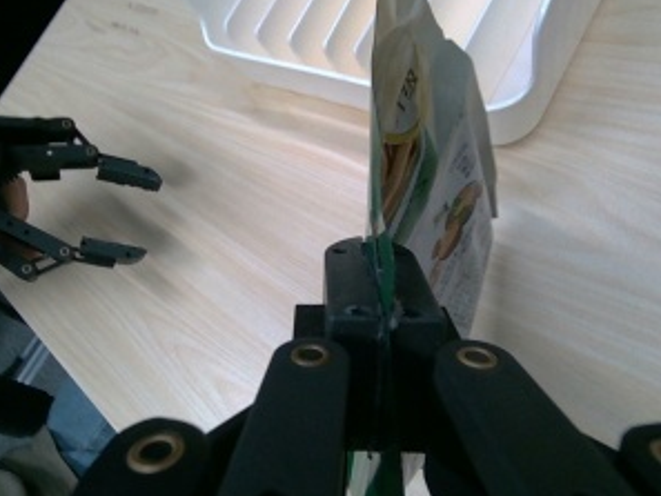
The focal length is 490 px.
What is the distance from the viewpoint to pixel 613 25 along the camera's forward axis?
260mm

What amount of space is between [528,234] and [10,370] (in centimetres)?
152.6

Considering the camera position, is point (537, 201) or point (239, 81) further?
point (239, 81)

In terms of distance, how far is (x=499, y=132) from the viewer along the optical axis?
0.243m

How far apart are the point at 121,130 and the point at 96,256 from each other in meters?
0.162

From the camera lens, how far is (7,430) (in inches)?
19.33

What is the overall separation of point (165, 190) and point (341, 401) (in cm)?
33.6

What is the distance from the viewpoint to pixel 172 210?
1.169ft

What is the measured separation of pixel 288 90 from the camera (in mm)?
340

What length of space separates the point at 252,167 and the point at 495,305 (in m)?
0.185

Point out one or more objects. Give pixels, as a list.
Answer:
- glossy pouch (428,183)

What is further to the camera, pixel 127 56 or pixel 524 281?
pixel 127 56

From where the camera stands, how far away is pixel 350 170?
30.2 cm

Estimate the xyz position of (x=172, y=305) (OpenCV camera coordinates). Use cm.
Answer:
(-10.8, 4.0, 32.9)

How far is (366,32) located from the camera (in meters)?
0.247

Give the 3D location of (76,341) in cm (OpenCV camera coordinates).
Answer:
(-19.0, 7.0, 35.7)

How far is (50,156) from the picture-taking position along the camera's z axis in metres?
0.295

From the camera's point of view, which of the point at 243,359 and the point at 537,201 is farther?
the point at 243,359
